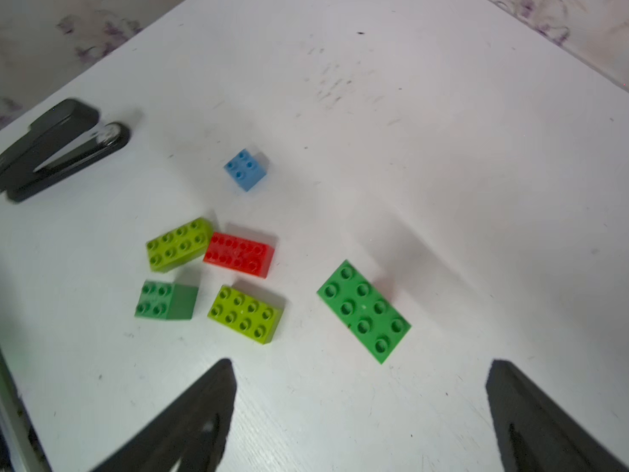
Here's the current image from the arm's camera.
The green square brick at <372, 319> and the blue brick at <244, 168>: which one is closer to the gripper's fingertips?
the green square brick

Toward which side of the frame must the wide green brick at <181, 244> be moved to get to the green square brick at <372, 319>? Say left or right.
right

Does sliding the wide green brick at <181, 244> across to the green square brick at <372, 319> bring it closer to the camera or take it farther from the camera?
closer

